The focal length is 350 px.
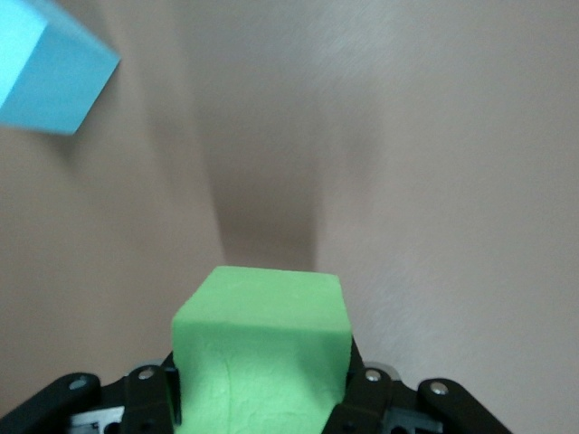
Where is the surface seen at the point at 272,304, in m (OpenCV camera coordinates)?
(-0.007, 0.031, 0.132)

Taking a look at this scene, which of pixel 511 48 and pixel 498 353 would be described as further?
pixel 498 353

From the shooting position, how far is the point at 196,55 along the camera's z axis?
0.221 meters

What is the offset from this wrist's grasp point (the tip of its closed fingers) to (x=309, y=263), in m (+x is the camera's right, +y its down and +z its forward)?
(0.022, -0.034, 0.072)

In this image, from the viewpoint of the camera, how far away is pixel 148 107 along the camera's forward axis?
23.1 centimetres

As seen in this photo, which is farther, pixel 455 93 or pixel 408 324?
pixel 408 324

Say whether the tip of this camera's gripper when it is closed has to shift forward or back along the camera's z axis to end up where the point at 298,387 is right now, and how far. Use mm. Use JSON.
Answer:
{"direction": "back", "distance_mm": 46}

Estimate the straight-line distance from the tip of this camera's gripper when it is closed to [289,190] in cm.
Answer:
10.5

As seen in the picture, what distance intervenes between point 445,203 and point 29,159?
0.945 ft

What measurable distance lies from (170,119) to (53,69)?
66mm

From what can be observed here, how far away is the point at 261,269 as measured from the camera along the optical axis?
0.170 m

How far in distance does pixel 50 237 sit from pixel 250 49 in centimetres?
19.9

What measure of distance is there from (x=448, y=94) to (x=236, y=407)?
198 mm

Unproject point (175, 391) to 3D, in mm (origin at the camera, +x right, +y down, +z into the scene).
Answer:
(-40, 59, 121)

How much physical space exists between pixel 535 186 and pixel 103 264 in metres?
0.294

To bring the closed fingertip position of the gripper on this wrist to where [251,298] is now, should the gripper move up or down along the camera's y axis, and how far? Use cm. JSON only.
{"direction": "up", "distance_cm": 3.2}

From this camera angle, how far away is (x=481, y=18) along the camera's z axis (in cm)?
19.6

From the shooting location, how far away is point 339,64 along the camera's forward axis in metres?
0.211

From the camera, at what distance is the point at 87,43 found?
7.82 inches

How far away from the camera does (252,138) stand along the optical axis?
22.6 cm

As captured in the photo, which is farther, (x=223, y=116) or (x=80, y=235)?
(x=80, y=235)

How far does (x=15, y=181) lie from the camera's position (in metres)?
0.254

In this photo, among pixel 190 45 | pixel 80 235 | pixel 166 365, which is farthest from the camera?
pixel 80 235

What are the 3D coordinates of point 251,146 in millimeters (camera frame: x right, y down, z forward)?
(-27, -48, 227)

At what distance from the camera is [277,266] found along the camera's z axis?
0.240m

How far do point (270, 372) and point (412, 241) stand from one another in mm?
142

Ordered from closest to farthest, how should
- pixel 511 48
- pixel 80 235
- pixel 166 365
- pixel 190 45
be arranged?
1. pixel 166 365
2. pixel 511 48
3. pixel 190 45
4. pixel 80 235
